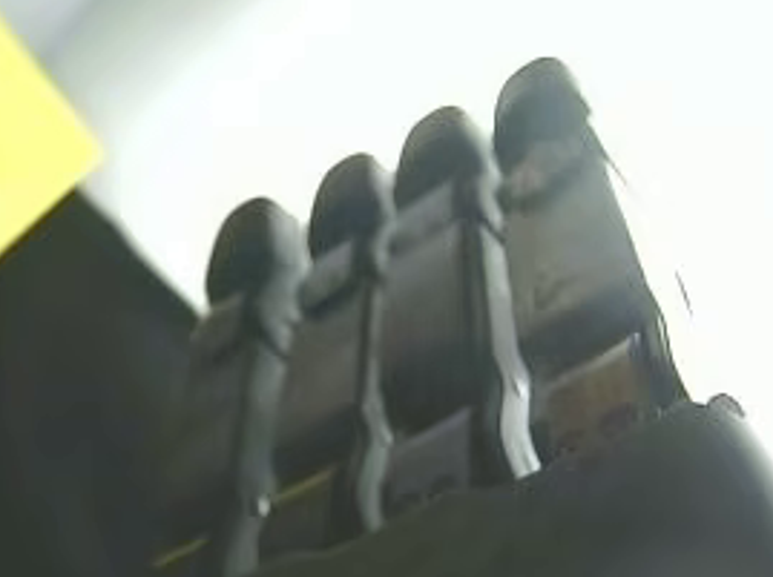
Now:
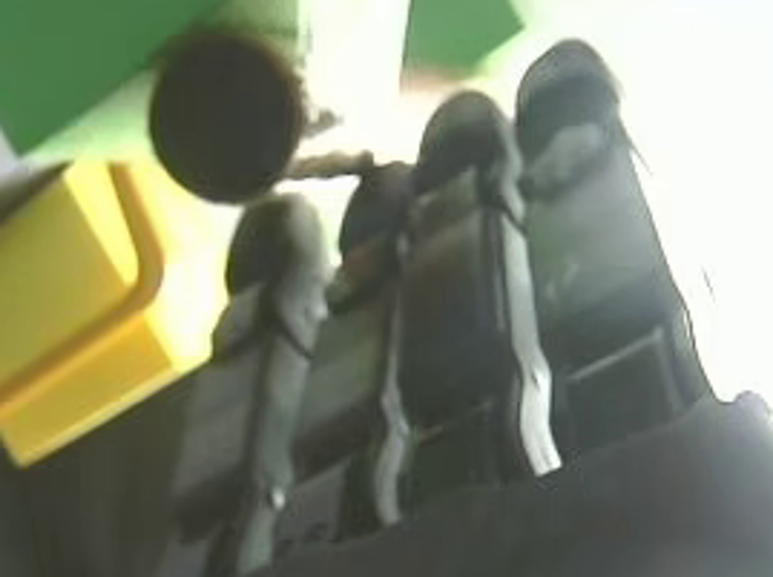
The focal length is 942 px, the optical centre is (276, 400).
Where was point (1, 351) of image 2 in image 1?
out of view
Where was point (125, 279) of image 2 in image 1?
out of view
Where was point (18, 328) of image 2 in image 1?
out of view
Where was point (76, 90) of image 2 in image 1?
out of view
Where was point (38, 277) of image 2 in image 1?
out of view
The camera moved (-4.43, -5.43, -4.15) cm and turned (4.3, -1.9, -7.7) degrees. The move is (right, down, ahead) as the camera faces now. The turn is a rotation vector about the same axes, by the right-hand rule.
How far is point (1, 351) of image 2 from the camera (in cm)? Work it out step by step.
Same point in image 1: out of view, so can't triangulate
Depth ≈ 44.6 cm
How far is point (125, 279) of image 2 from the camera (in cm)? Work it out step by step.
Same point in image 1: out of view, so can't triangulate
Depth ≈ 41.9 cm
